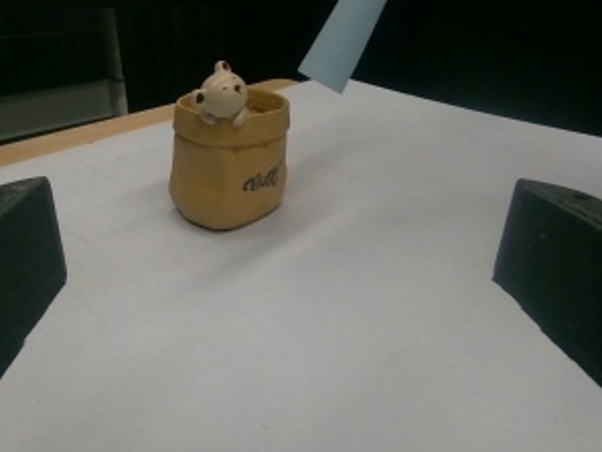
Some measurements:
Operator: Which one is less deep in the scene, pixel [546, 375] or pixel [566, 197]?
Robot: Pixel [566, 197] is in front.
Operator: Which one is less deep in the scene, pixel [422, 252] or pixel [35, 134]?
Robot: Pixel [422, 252] is in front.
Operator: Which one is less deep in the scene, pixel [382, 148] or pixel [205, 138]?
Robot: Pixel [205, 138] is in front.
